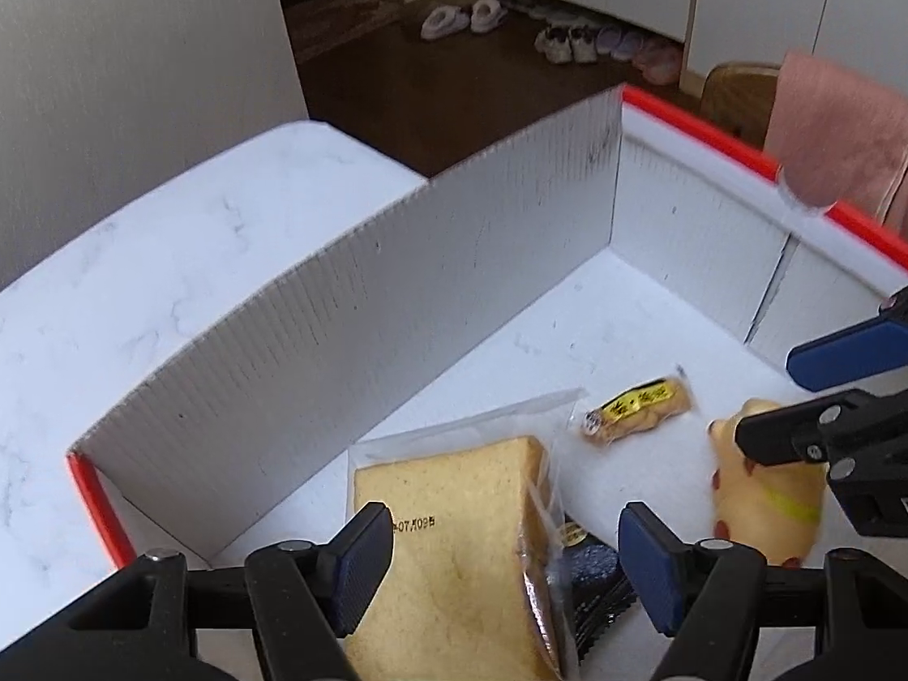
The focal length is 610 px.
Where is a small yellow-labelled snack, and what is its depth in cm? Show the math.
Pixel: (636, 410)
Edges: (580, 429), (690, 392)
Size in pixels = √((690 - 580)² + (429 - 392)²) = 116 px
Physical size ≈ 5.4 cm
Depth = focal length · physical size / size in pixels = 610 · 5.4 / 116 = 28.4 cm
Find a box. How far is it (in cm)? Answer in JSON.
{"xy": [513, 219], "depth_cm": 26.9}
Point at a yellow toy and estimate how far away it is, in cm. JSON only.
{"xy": [765, 503], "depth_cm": 21.2}
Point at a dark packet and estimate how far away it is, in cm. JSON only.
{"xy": [594, 579], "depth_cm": 21.1}
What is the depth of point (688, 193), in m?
0.273
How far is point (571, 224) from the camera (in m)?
0.304
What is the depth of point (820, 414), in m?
0.154
